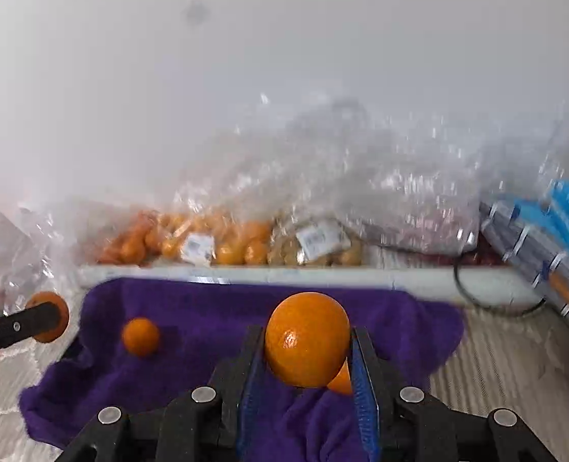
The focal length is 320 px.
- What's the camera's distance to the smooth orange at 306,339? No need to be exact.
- 101 mm.
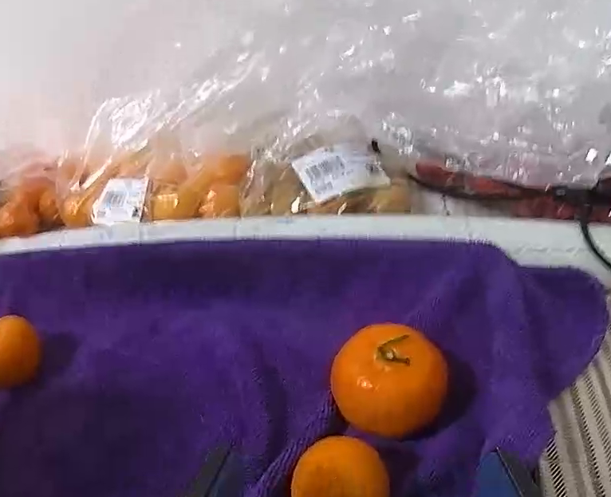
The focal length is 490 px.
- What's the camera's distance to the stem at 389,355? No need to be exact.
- 162 mm.
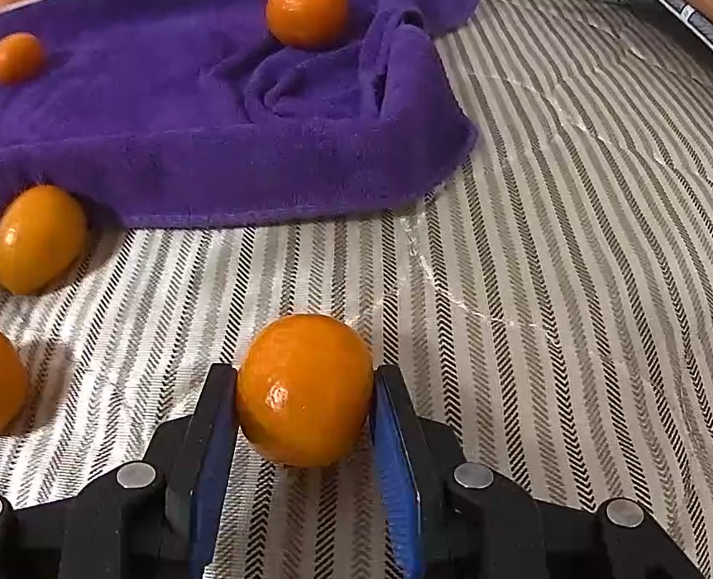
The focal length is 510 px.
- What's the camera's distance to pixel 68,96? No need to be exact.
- 240 mm.
